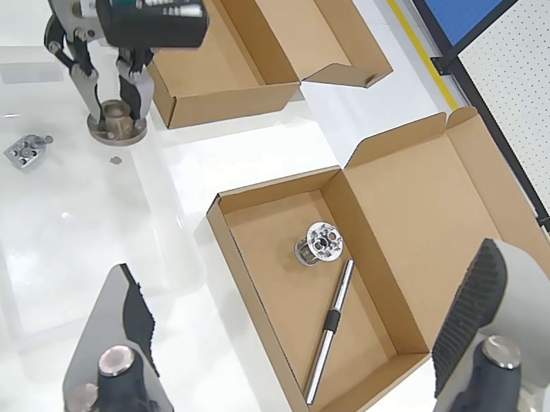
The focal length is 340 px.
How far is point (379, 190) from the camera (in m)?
0.516
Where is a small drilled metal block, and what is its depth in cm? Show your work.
Pixel: (25, 150)
Endpoints: (11, 163), (44, 136)
Span in pixels = √((44 − 11)² + (163 − 136)²) = 43 px
True span ≈ 4.6 cm
Distance = focal length × true span / span in pixels = 340 × 4.6 / 43 = 36.4 cm
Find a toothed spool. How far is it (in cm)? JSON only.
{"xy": [319, 243], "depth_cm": 47.0}
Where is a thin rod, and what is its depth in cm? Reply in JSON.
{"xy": [330, 324], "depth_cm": 47.6}
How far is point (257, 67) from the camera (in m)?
0.584
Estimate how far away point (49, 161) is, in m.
0.388
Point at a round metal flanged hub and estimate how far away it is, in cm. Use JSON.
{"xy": [116, 127], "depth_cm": 34.9}
